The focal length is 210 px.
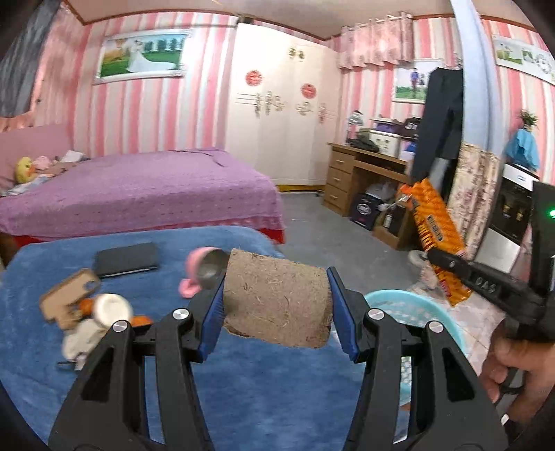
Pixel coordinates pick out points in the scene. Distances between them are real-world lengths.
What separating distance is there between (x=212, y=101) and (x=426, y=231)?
2974mm

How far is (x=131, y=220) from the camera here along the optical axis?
869mm

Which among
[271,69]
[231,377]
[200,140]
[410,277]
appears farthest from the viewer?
[200,140]

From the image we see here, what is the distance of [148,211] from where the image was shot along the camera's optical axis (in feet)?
2.948

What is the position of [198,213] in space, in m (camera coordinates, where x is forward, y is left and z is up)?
(1.020, 0.391, 0.038)

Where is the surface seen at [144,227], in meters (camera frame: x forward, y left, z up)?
(0.911, 0.652, -0.029)

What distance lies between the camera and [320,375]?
218 millimetres

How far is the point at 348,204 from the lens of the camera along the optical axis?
216.4cm

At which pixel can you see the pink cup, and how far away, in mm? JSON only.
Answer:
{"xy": [205, 269], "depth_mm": 332}

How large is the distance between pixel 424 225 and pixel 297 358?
0.228m

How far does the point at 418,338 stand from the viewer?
60 millimetres

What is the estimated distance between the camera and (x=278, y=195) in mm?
1180

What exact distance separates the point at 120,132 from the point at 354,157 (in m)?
2.857

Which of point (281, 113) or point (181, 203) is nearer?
point (181, 203)

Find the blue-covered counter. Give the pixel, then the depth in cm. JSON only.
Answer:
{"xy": [243, 392], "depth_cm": 18.9}

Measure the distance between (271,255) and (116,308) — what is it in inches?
13.61

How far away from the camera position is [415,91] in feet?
5.352

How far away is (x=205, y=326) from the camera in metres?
0.069

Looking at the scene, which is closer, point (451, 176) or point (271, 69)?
point (451, 176)
